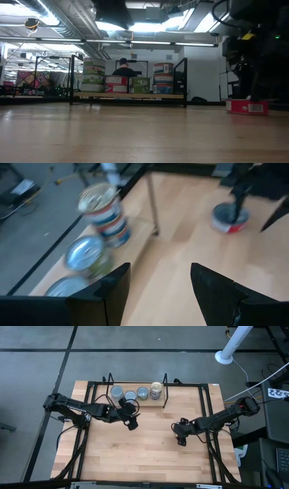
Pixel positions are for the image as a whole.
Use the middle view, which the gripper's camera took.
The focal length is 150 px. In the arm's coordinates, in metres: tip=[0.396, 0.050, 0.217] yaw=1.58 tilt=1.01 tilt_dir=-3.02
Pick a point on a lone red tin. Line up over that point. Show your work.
Lone red tin: pixel (228, 224)
Going straight down, the gripper lands at: (171, 323)
Gap right in the image ~ 0.164 m
Gap up in the image ~ 0.214 m
Image right, in the arm's axes = (cos(yaw), sin(yaw)) = (cos(1.58), sin(1.58)) = (-0.009, 1.000)
Image up, in the arm's axes = (-sin(yaw), cos(yaw)) = (-1.000, -0.009)
Move = gap right * image right + gap up * image up = 0.164 * (-0.009, 1.000) + 0.214 * (-1.000, -0.009) = (-0.215, 0.162) m
Goal = tip + move = (0.396, 0.050) + (-0.215, 0.162) = (0.181, 0.212) m
Length of the move = sqrt((-0.215)**2 + 0.162**2) = 0.269 m
Lined up to begin with (within 0.02 m)? 0.269 >= 0.02, so no
